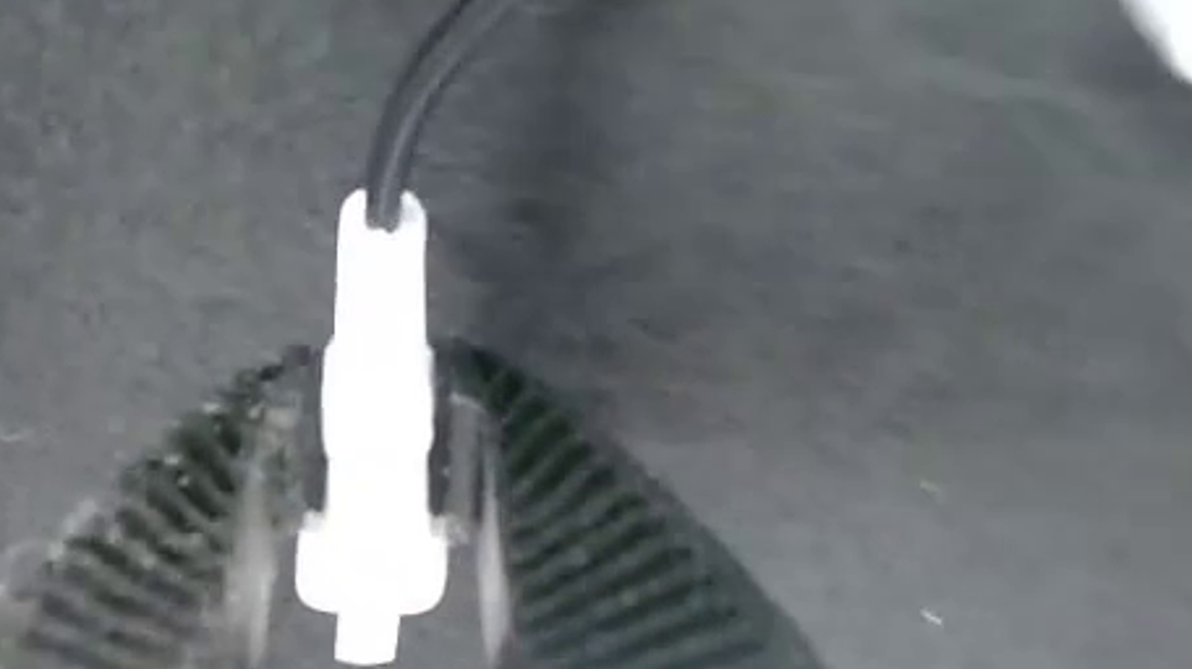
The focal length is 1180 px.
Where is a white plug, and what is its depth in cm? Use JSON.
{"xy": [375, 552], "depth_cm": 12.0}
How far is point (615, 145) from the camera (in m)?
0.128
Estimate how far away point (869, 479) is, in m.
0.156
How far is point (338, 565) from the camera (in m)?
0.122
